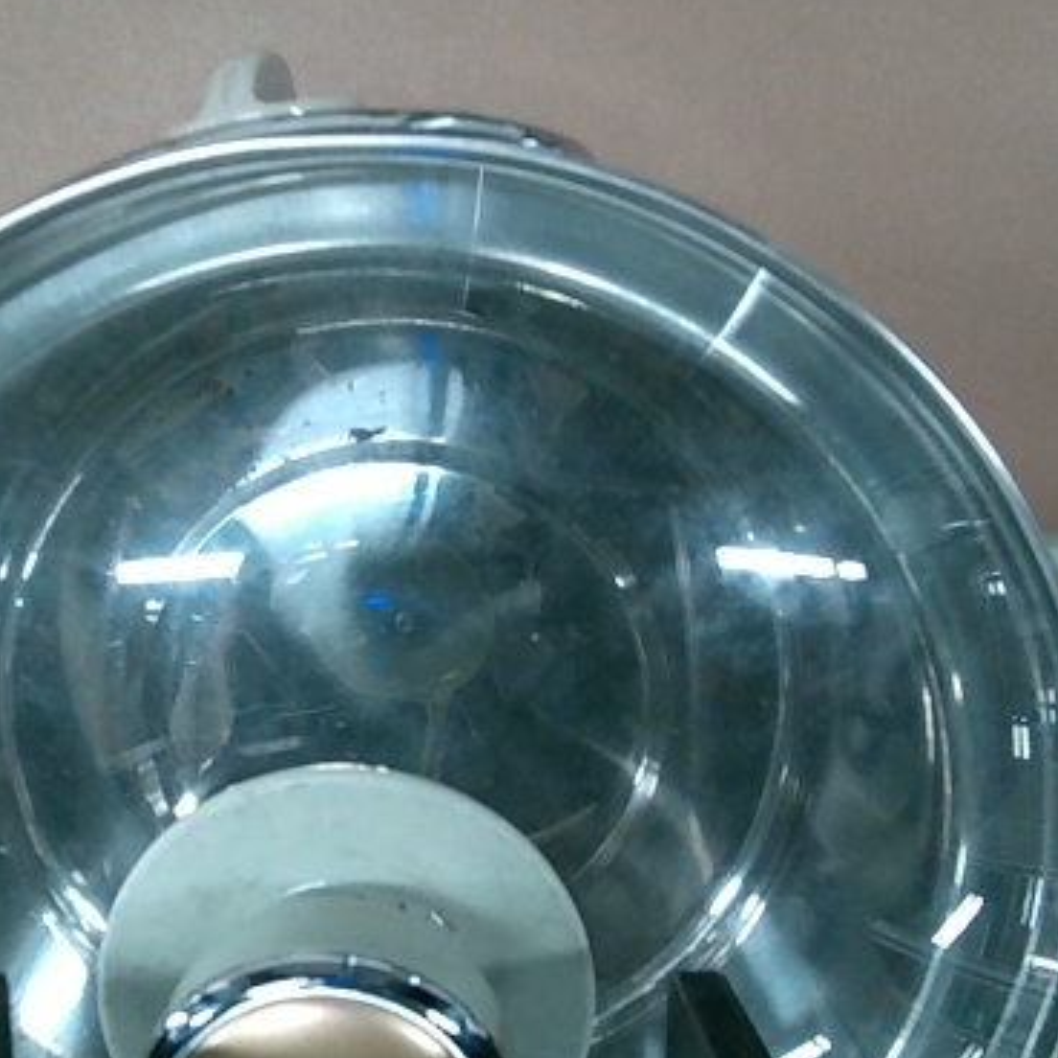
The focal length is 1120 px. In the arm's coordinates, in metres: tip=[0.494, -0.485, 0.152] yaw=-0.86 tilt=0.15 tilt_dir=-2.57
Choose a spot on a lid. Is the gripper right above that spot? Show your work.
Lid: at (392, 441)
Spot straight below the gripper: (341, 997)
Error right in the picture ≈ 0.007 m
Error up in the picture ≈ 0.077 m
Picture right, in the arm's axes = (cos(yaw), sin(yaw)) = (cos(-0.86), sin(-0.86)) = (0.652, -0.758)
Picture up, in the arm's axes = (-sin(yaw), cos(yaw)) = (0.758, 0.652)
Move = error right × picture right + error up × picture up = 0.007 × (0.652, -0.758) + 0.077 × (0.758, 0.652) = (0.063, 0.045) m
Target = tip + move = (0.494, -0.485) + (0.063, 0.045) = (0.557, -0.440) m
Length of the move = √(0.063² + 0.045²) = 0.077 m
Lined up (within 0.02 m)? 0.077 ≥ 0.02, so no
